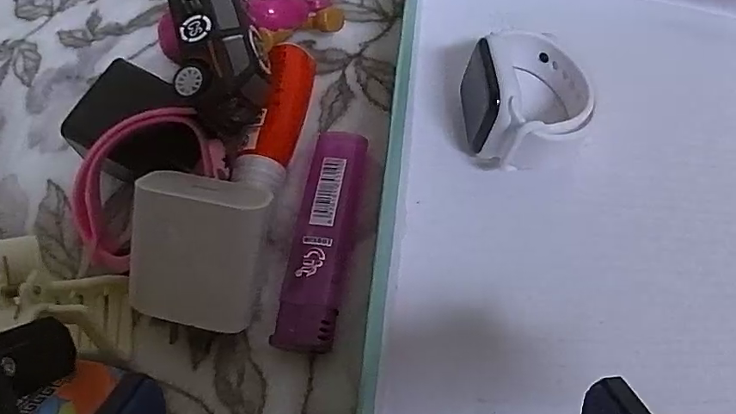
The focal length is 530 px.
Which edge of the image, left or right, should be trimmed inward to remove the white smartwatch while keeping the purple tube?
right

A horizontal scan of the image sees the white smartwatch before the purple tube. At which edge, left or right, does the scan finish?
left

